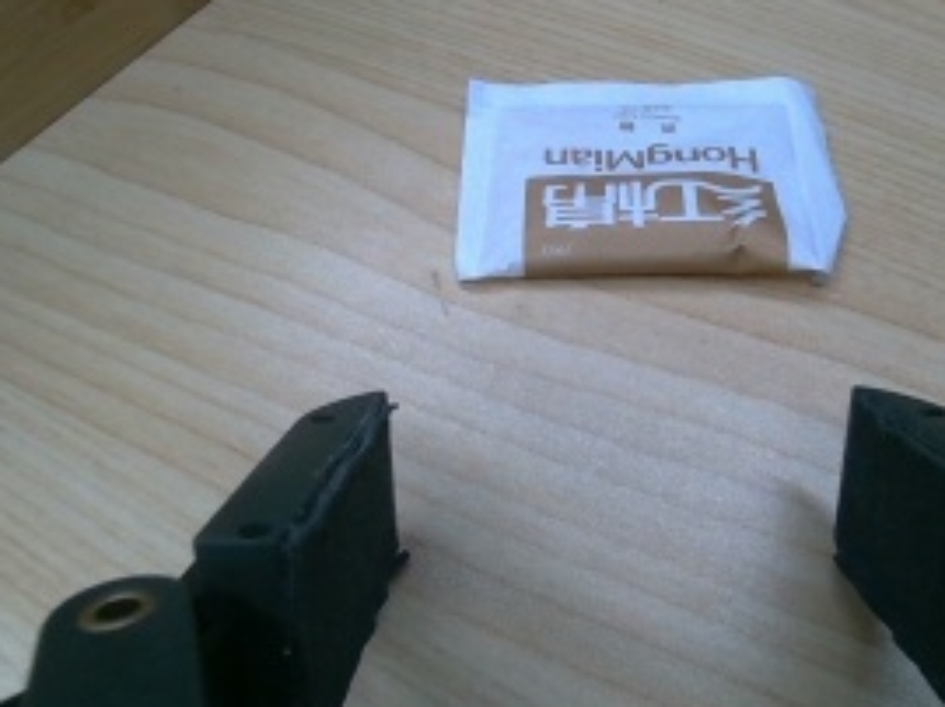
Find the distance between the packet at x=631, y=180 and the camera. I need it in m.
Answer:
0.134m
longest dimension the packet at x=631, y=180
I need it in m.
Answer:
0.067m
